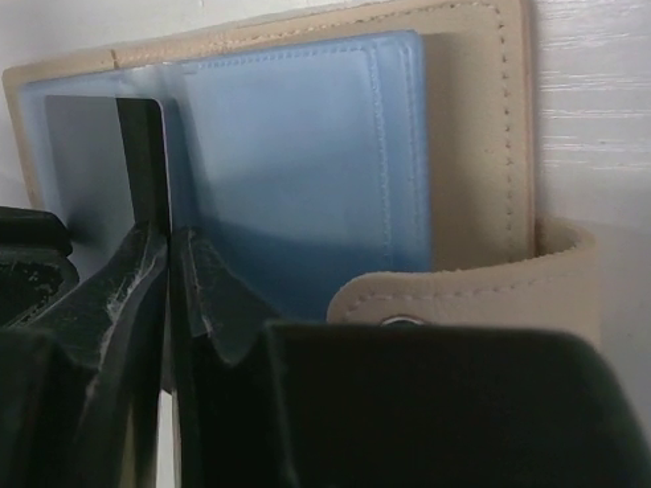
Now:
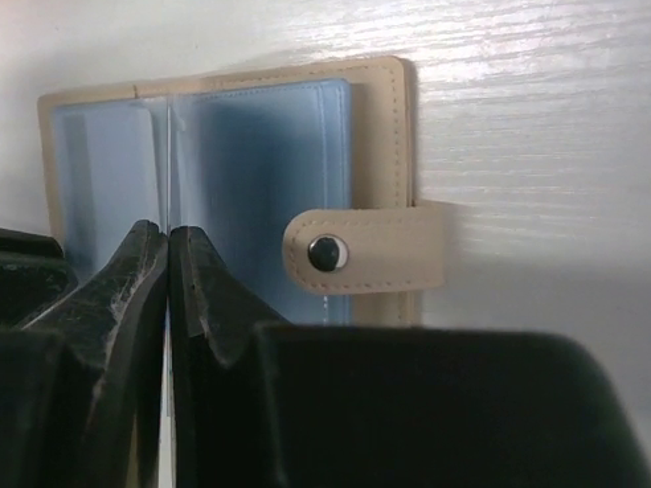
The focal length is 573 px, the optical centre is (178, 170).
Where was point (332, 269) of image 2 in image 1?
hidden
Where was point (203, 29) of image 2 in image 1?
out of view
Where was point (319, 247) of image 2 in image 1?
hidden
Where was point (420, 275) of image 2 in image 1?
hidden
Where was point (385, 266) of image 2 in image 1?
hidden
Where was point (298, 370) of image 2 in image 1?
on the gripper
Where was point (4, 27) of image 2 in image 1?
out of view
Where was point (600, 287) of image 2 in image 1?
out of view
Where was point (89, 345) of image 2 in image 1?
on the gripper
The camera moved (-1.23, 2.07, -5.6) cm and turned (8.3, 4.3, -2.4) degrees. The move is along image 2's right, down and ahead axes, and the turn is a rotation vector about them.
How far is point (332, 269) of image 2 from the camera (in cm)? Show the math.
In image 1: hidden, so can't triangulate
Estimated depth ≈ 14.5 cm
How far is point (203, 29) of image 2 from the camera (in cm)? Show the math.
In image 1: out of view, so can't triangulate
Estimated depth ≈ 20.4 cm
